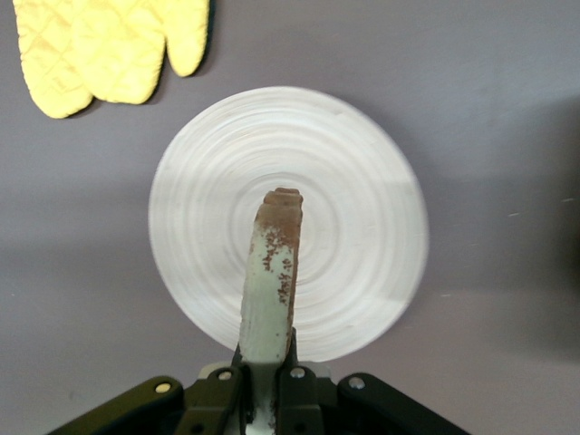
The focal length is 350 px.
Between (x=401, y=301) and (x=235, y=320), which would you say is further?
(x=235, y=320)

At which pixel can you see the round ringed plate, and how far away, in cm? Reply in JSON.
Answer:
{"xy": [363, 180], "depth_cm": 35.6}

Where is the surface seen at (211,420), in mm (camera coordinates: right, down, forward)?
(-20, 51, 88)

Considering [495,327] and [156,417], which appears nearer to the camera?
[156,417]

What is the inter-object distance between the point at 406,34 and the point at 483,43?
0.236 ft

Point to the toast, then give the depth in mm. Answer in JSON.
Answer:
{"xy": [271, 282], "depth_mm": 118}

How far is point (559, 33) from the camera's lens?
12.41 inches

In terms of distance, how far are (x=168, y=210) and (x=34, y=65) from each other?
249mm

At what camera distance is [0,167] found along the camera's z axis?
0.489 meters

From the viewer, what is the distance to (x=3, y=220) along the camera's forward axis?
50.8 cm

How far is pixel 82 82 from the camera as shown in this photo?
41.9cm

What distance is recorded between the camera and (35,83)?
16.99 inches

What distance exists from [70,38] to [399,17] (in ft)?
1.217

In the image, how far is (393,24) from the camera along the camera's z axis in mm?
344

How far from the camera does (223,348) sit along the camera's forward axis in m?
0.467

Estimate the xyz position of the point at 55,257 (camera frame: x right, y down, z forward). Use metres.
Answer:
(-0.340, 0.056, 0.499)

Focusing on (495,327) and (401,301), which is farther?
(495,327)

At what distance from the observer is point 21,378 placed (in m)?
0.564

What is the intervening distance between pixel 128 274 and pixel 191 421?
0.437m
